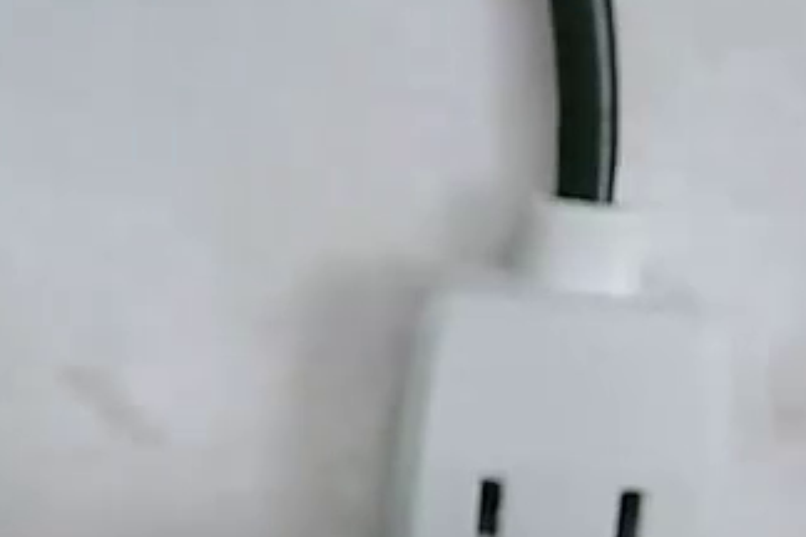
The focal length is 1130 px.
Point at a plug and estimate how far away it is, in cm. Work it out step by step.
Position in the image: (565, 406)
Edges: (393, 489), (715, 517)
Size in pixels = sqrt((715 - 393)**2 + (517 - 489)**2) = 323 px
Actual size ~ 2.9 cm
Distance from the camera = focal length * actual size / size in pixels = 1130 * 2.9 / 323 = 10.1 cm
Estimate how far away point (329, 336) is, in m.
0.098
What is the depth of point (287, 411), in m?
0.101
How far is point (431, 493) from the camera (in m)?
0.101
